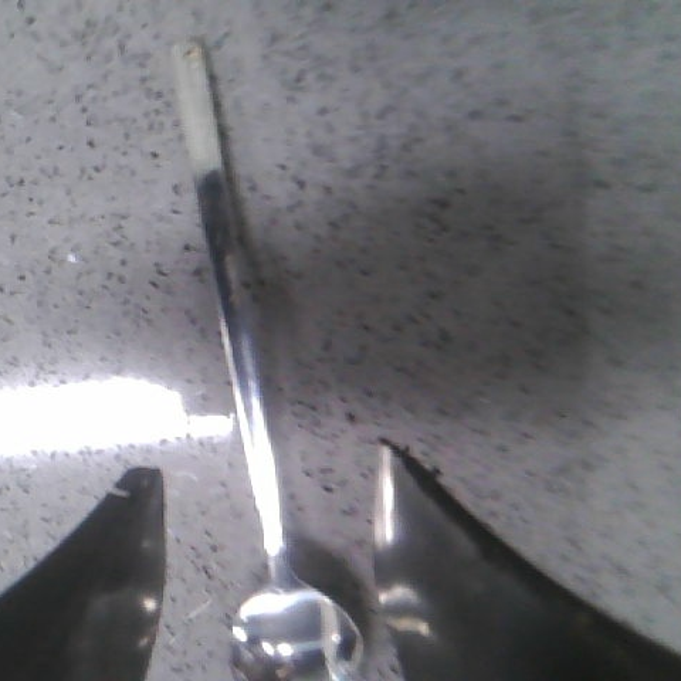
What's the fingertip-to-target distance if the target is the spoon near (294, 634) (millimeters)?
Close to 101 mm.
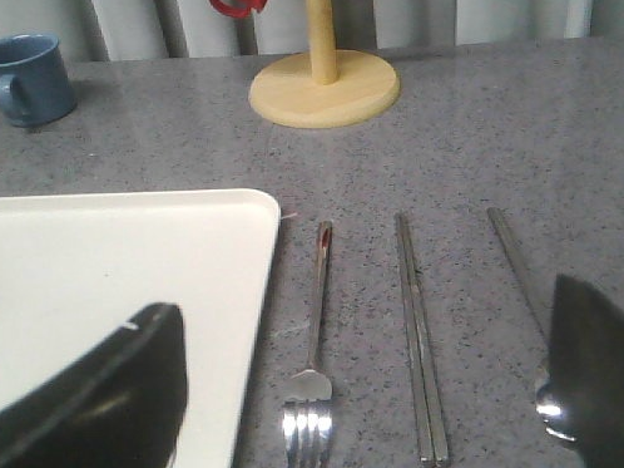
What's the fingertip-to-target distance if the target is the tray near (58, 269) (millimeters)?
Close to 366 mm.
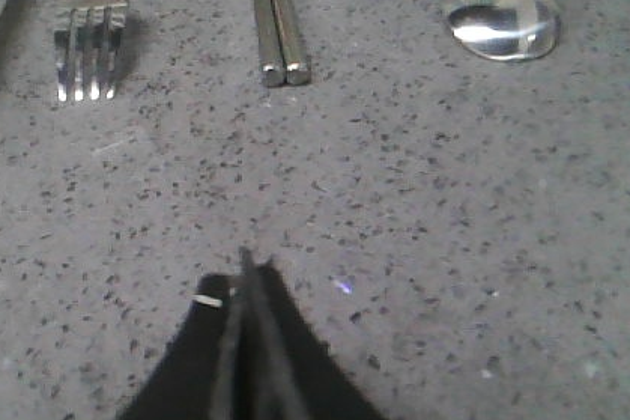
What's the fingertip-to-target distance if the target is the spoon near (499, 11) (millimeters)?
Close to 170 mm.
